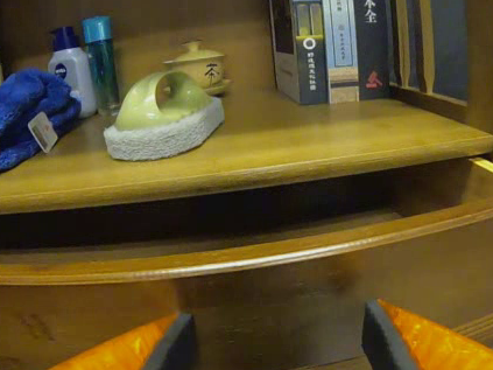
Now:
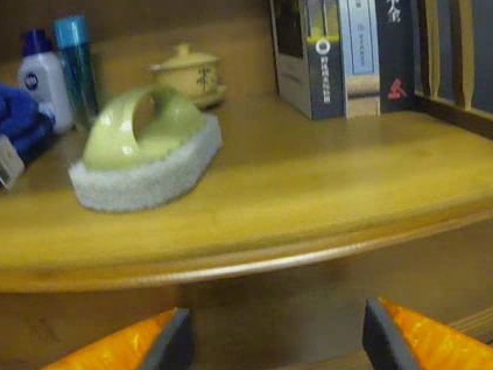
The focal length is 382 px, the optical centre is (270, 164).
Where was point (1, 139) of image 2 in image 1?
[40, 114]
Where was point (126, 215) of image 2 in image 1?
[148, 163]
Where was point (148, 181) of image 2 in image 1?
[166, 136]
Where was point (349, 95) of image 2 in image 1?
[332, 84]
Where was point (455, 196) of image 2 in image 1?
[398, 149]
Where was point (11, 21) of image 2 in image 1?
[41, 19]
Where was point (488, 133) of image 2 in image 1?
[444, 112]
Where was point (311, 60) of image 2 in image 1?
[300, 55]
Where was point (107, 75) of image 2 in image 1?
[127, 68]
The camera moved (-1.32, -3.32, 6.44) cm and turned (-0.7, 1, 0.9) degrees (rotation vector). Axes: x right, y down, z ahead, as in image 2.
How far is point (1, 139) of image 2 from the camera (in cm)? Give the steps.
Same point in image 1: (40, 114)
Lens distortion: too large to triangulate
Depth by eye ≈ 25.7 cm
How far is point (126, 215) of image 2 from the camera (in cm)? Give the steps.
Same point in image 1: (148, 163)
Lens distortion: too large to triangulate
Depth by eye ≈ 18.8 cm
